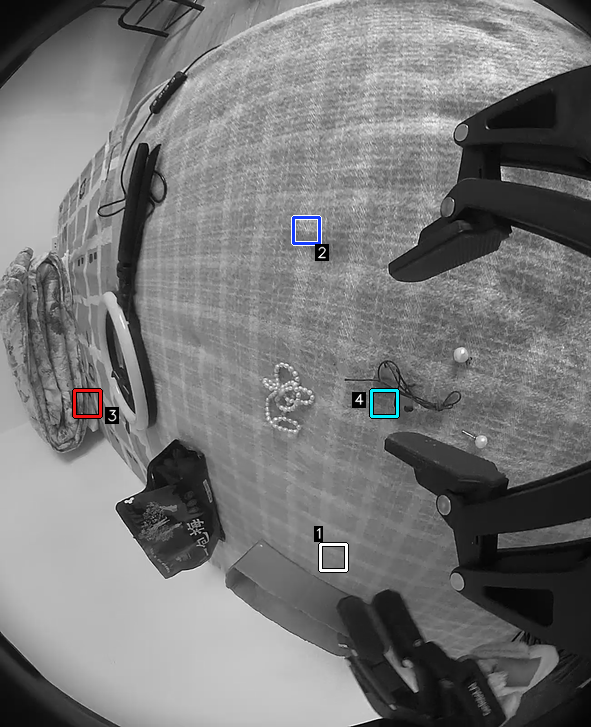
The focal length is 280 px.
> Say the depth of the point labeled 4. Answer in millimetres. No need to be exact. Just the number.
182
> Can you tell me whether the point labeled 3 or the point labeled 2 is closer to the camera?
point labeled 2
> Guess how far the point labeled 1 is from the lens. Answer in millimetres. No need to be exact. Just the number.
270
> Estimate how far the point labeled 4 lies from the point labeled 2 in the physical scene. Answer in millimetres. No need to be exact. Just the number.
127
